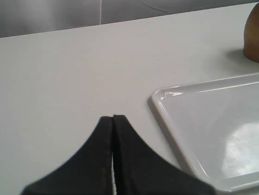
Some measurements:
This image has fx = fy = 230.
Operator: Determine how far the end effector tips are from the tray @ (159, 101).
Robot: Around 10.0 inches
Operator: Say the move that gets the fingers lined up with the mortar @ (253, 34).
Robot: Right by 10.1 inches / up by 0.2 inches
Operator: Please tell me the depth of the mortar @ (253, 34) as seen from the camera.
Robot: Around 16.3 inches
